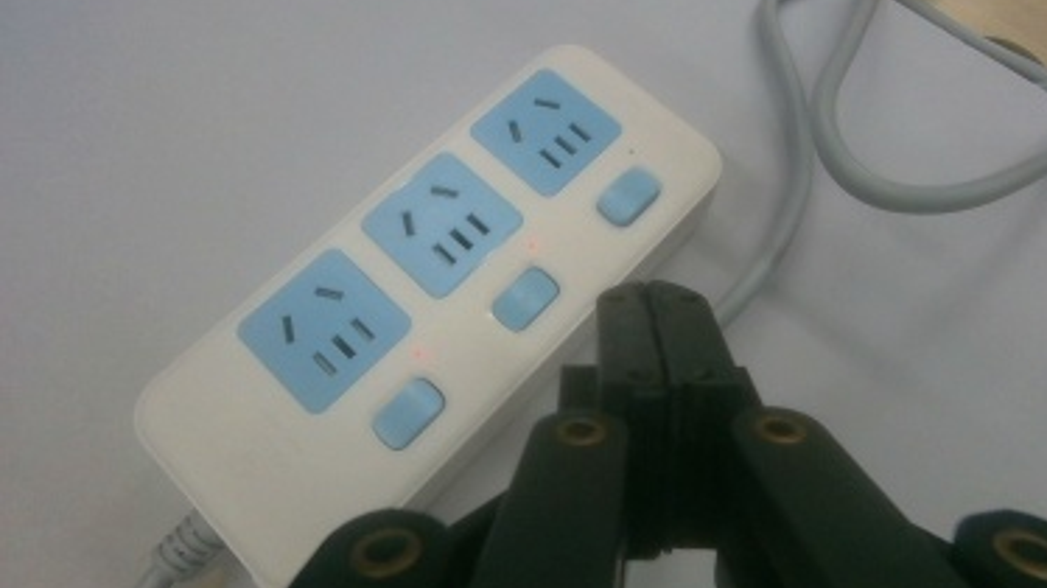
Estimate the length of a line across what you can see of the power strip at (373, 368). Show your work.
Physical span ≈ 16.4 cm
Opposite edges: (204, 513), (670, 115)
Apparent span = √((670 − 204)² + (513 − 115)²) = 613 px
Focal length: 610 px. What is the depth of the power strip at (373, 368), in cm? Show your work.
Depth = focal length × physical span ÷ apparent span = 610 × 16.4 ÷ 613 = 16.3 cm
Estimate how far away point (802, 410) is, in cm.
18.9
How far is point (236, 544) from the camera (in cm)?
14.2
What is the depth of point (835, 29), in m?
0.238
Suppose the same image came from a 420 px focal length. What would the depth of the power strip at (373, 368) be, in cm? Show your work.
Depth = focal length × physical span ÷ apparent span = 420 × 16.4 ÷ 613 = 11.2 cm
